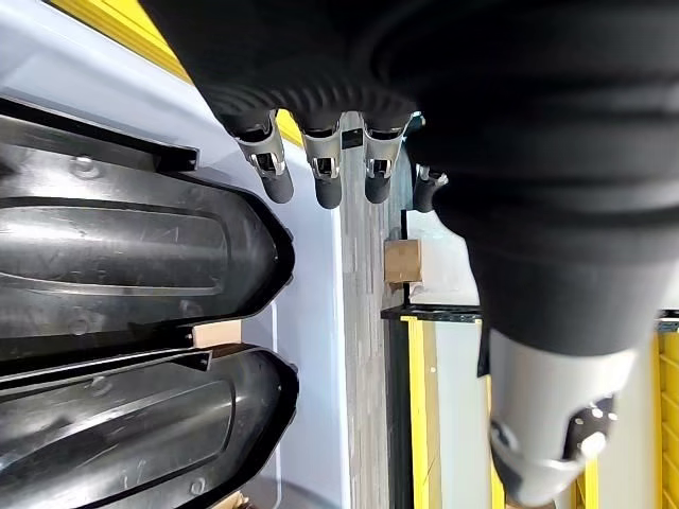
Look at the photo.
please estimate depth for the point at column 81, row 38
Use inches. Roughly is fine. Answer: 6 inches
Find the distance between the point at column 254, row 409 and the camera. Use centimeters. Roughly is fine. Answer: 37 centimeters
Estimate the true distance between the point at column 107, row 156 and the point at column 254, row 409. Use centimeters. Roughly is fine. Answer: 28 centimeters
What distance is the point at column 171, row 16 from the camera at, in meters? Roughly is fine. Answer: 0.06 meters
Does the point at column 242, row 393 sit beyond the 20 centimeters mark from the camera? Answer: yes
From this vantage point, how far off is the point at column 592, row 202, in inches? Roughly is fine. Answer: 2 inches
